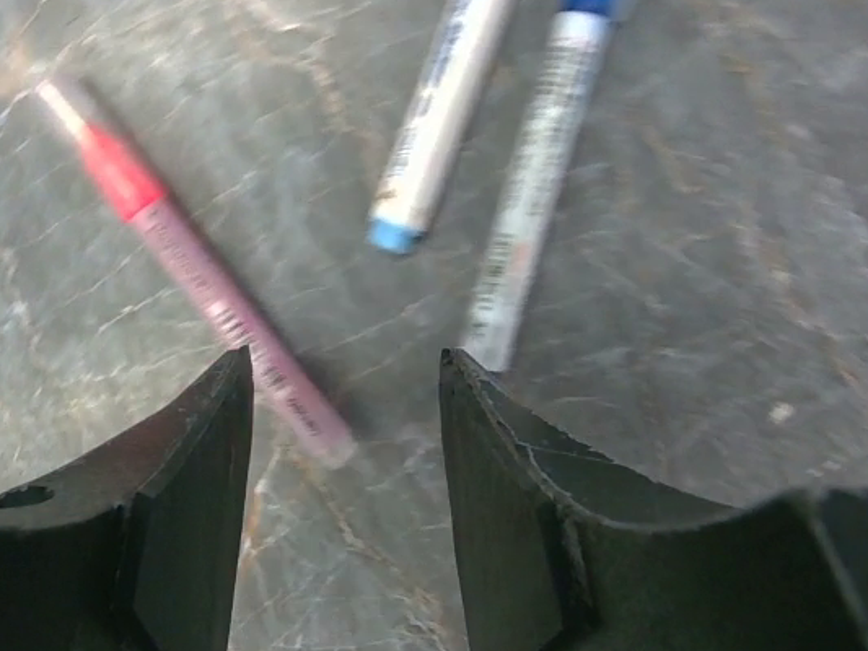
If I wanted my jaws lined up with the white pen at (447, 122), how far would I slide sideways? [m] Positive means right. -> 0.023
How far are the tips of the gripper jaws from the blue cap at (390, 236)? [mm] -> 36
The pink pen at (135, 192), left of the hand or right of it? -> left
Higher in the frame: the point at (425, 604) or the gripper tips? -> the gripper tips
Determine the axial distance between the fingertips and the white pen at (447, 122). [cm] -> 5.4
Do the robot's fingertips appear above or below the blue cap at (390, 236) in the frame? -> below
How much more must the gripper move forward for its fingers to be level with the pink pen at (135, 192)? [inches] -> 1.7
